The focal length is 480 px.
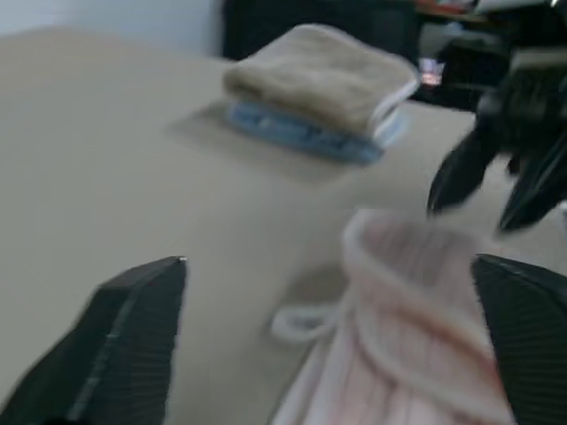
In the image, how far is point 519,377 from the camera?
0.082m

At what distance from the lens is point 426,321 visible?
0.870ft

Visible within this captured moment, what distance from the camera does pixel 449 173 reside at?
25.2 centimetres

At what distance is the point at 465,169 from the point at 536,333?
193 mm

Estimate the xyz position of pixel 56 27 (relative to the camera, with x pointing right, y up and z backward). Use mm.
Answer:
(-388, 316, -818)

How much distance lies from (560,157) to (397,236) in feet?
0.414

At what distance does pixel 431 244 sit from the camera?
335mm

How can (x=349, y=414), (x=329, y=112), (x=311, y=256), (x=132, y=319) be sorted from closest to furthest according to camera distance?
(x=132, y=319)
(x=349, y=414)
(x=311, y=256)
(x=329, y=112)

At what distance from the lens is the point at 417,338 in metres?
0.256

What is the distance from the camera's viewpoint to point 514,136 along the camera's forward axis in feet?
0.848

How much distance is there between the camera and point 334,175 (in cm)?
44.5

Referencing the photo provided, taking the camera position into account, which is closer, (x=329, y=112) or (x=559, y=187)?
(x=559, y=187)

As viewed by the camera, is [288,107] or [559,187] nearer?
[559,187]

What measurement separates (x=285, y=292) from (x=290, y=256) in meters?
0.037

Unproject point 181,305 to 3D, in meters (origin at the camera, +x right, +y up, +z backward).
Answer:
(-0.022, -0.020, -0.103)

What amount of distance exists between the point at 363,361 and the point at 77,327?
0.196 meters

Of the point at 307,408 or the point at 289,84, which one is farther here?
the point at 289,84

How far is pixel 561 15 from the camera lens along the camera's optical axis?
0.220m

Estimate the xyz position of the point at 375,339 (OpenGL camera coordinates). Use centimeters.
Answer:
(4.9, -6.9, -25.3)

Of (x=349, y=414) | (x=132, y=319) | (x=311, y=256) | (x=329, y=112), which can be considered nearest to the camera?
(x=132, y=319)

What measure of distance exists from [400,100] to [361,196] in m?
0.127

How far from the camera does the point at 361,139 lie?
47.7 cm

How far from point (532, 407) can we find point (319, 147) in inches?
16.92
